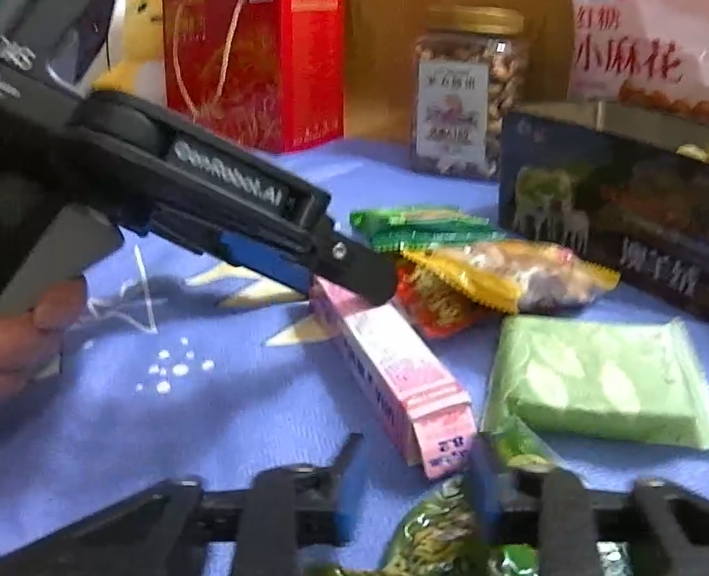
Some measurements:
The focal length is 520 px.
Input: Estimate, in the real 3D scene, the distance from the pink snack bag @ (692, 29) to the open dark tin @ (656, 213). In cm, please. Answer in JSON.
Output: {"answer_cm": 19.7}
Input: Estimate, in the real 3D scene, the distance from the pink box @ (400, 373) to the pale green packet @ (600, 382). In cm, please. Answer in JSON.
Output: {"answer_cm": 7.2}
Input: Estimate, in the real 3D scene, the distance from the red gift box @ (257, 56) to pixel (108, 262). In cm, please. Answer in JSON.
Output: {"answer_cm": 29.4}
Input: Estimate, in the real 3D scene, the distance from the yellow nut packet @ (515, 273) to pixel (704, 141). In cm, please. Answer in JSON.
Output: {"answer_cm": 22.6}
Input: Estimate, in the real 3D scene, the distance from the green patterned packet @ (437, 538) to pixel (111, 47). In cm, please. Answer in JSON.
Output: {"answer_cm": 96.2}
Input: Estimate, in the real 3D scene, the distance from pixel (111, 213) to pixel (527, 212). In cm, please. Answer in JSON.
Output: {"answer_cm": 25.2}
